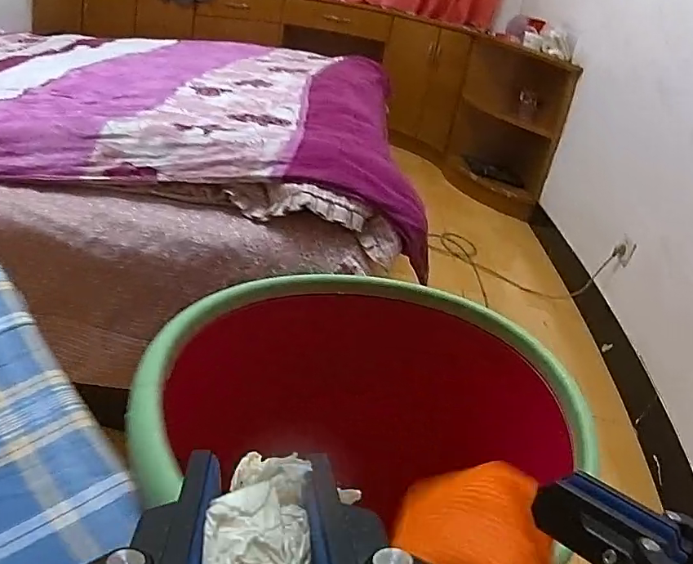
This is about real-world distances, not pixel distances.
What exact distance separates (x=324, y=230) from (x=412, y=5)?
9.219ft

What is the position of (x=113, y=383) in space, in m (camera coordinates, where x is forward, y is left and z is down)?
(0.690, 0.352, 0.151)

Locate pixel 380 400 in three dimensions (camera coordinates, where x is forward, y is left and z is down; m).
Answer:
(0.375, -0.027, 0.090)

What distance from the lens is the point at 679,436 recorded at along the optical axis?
1036 mm

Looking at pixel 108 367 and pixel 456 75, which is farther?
pixel 456 75

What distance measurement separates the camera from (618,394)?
133.6 cm

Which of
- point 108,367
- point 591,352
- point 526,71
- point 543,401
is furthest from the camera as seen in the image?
point 526,71

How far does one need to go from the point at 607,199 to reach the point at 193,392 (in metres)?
1.787

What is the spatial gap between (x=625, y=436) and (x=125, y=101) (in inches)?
58.24

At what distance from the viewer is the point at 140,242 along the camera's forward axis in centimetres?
61.7

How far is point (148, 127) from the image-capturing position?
0.687 m

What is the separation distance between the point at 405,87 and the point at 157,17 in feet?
4.991

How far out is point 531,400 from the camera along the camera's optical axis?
0.297 m

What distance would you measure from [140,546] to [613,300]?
172.1cm

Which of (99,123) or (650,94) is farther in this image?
(650,94)

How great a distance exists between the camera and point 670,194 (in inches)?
50.59

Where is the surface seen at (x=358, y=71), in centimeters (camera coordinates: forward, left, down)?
(164.1, -6.2, -73.0)

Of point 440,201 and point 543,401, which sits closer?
point 543,401

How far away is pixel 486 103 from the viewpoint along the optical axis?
92.96 inches

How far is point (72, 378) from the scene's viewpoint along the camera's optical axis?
68.3cm

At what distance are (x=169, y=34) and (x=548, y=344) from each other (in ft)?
8.627

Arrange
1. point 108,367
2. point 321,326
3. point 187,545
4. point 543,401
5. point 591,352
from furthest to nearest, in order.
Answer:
point 591,352
point 108,367
point 321,326
point 543,401
point 187,545

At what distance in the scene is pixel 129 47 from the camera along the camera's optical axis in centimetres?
172.2
